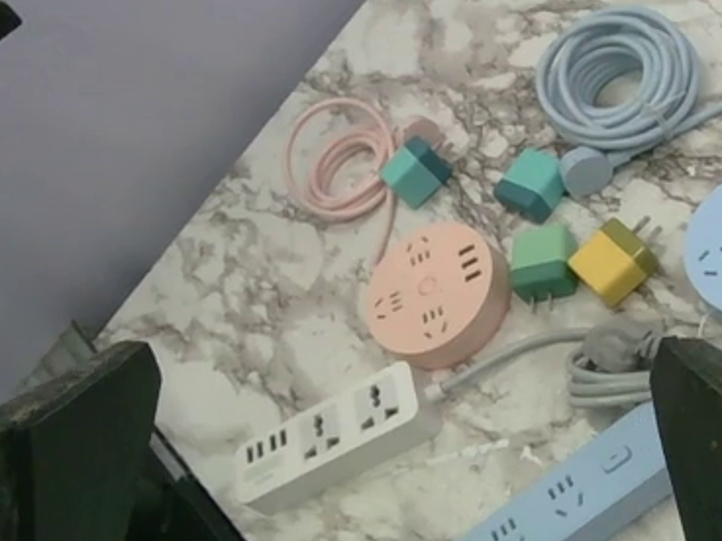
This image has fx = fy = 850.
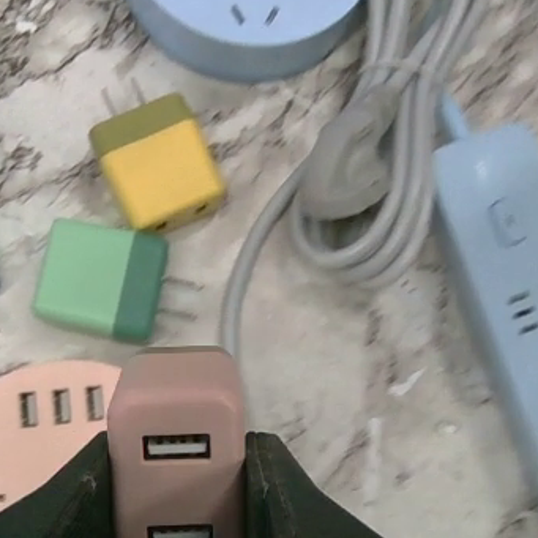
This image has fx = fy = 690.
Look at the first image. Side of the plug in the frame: right.
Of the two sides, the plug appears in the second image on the left.
